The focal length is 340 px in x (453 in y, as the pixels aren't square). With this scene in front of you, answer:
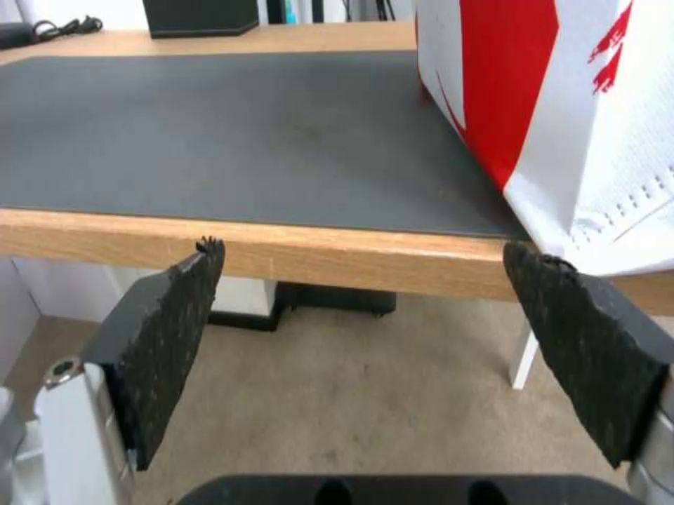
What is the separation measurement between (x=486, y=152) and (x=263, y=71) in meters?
0.36

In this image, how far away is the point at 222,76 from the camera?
0.47 m

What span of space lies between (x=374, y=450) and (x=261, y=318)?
0.52 m

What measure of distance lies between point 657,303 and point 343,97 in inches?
11.74

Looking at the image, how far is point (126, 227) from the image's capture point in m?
0.23

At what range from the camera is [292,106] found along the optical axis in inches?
14.54

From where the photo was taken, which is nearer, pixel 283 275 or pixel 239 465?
pixel 283 275

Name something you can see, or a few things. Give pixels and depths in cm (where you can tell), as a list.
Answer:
- mat (232, 133): 32.7 cm
- black box (200, 16)
- bag (562, 105): 15.0 cm

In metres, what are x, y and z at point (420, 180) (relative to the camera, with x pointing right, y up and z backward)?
(0.061, 0.039, -0.252)

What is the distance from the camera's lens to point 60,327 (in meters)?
1.29

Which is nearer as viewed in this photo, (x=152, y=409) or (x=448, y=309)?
(x=152, y=409)

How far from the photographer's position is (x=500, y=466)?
87.9 cm

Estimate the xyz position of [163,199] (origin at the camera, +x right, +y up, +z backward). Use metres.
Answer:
(-0.130, 0.028, -0.252)

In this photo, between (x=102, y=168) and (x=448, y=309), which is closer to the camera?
(x=102, y=168)

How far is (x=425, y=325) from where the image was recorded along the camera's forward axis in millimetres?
1201

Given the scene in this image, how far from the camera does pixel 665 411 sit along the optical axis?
72 mm

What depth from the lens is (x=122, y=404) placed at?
7.4cm

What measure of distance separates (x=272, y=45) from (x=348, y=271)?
501mm
